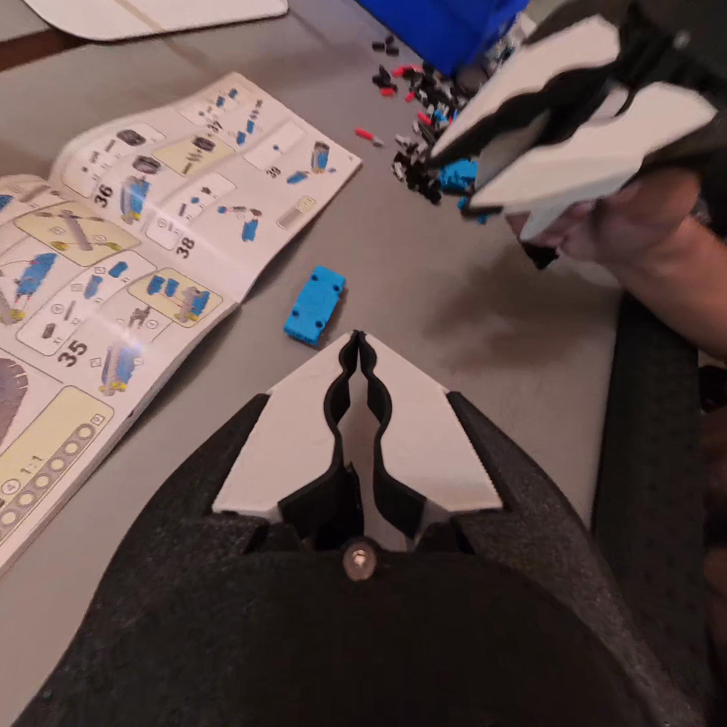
How far does the open instruction booklet near column 138, row 236 sit from the grey table near column 393, row 244 (centimetres)? -> The vector from the grey table near column 393, row 244 to the open instruction booklet near column 138, row 236 has a length of 18.0 centimeters.
Identify the one closer to the camera: the open instruction booklet near column 138, row 236 or the point at column 28, row 668. -> Weighing the open instruction booklet near column 138, row 236 against the point at column 28, row 668 for camera distance, the nearer is the point at column 28, row 668.
camera to the blue bin near column 444, row 27 distance pls
In centimetres, please. -> The camera sees the blue bin near column 444, row 27 at a depth of 34.4 centimeters.
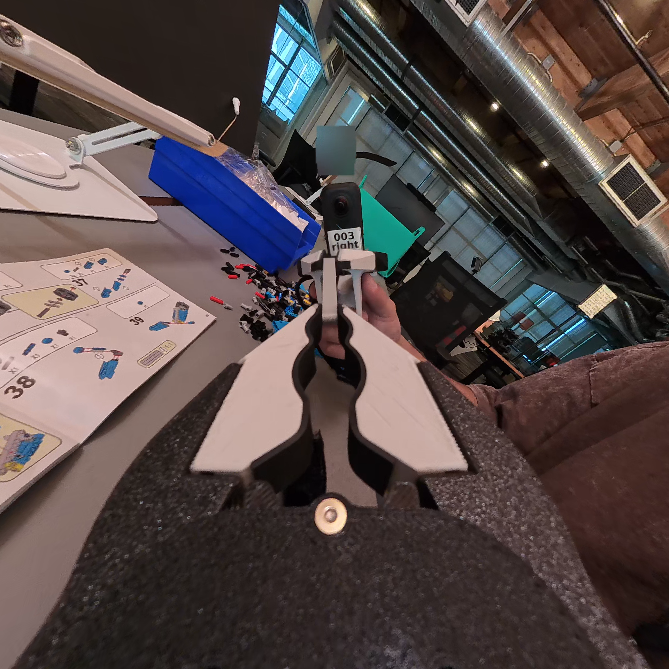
How far does the open instruction booklet near column 90, row 325 sit from the blue bin near column 224, row 202 (centimetres)? -> The vector from the blue bin near column 224, row 202 to the open instruction booklet near column 90, row 325 has a length of 35.0 centimeters.
Identify the one closer to the camera: the open instruction booklet near column 90, row 325 or the grey table near column 202, row 231. -> Weighing the open instruction booklet near column 90, row 325 against the grey table near column 202, row 231 for camera distance, the nearer is the open instruction booklet.
camera to the blue bin near column 224, row 202 distance pls
In centimetres, please. -> The camera sees the blue bin near column 224, row 202 at a depth of 48.1 centimeters.
